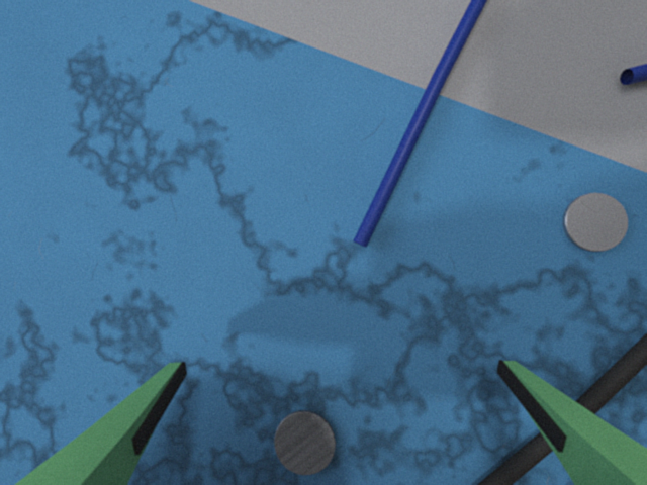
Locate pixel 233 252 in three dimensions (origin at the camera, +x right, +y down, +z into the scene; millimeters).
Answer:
(-34, 4, 122)

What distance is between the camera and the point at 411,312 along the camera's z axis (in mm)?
116

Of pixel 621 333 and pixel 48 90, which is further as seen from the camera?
pixel 48 90

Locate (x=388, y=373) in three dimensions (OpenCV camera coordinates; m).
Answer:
(0.023, 0.046, 0.115)

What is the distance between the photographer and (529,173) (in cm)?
11.5

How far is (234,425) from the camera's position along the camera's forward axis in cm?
11.8

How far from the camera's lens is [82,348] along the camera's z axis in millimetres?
124

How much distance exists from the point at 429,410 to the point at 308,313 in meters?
0.05

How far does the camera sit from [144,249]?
12.4 centimetres

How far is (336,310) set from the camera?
0.386 feet

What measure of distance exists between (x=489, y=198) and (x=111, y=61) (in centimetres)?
15.4

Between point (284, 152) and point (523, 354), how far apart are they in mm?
111

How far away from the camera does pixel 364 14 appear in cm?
12.3

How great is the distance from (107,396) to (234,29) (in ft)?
0.48

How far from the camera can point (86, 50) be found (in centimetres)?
13.0
